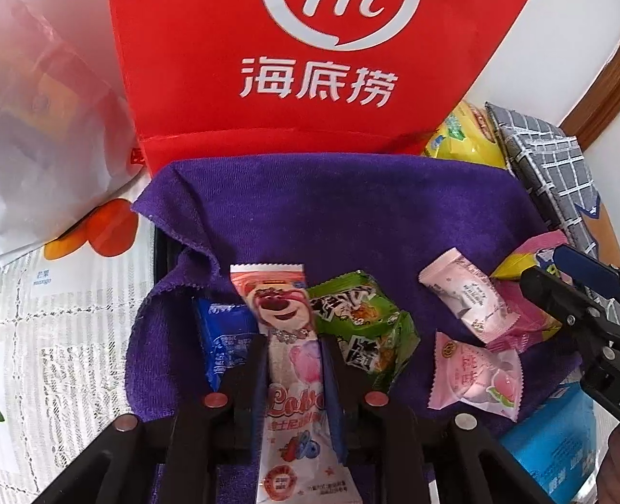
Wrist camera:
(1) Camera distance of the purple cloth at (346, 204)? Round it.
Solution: 0.21 m
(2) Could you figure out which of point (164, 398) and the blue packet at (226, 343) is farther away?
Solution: the blue packet at (226, 343)
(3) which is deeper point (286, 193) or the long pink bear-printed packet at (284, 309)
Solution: point (286, 193)
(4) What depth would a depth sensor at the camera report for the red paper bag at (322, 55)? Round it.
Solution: 0.14 m
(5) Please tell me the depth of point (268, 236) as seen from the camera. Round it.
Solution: 0.19 m
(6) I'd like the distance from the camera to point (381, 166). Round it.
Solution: 0.21 m
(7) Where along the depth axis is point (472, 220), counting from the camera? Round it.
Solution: 0.24 m
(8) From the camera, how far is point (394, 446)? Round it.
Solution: 0.06 m
